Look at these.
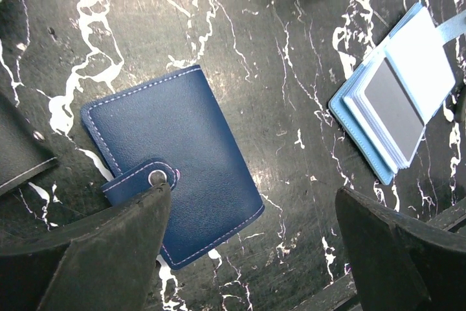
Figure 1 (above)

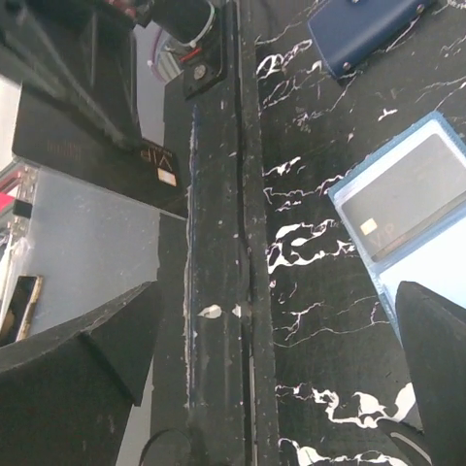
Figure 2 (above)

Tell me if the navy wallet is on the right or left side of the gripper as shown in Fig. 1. left
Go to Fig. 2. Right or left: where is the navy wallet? right
